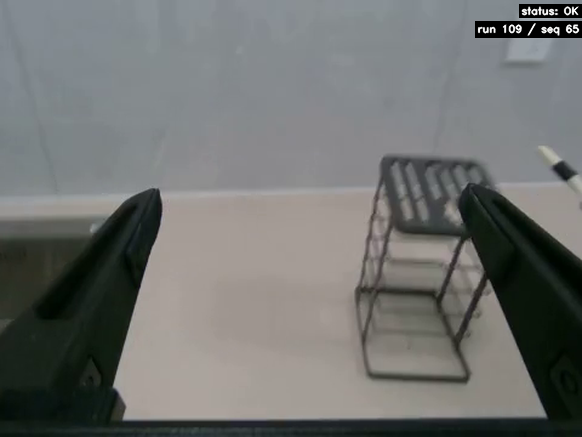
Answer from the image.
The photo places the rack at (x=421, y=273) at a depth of 63 centimetres.
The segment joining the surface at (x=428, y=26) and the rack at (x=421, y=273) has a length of 45 centimetres.
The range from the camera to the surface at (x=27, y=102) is 71 centimetres.
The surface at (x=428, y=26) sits 73 centimetres from the camera.
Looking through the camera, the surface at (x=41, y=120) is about 72 centimetres away.
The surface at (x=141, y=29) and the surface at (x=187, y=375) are 57 centimetres apart.
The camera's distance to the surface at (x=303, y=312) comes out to 54 centimetres.
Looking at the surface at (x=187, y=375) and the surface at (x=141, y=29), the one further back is the surface at (x=141, y=29).
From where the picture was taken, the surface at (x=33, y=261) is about 69 centimetres away.
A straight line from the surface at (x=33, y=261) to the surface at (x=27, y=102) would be 29 centimetres long.
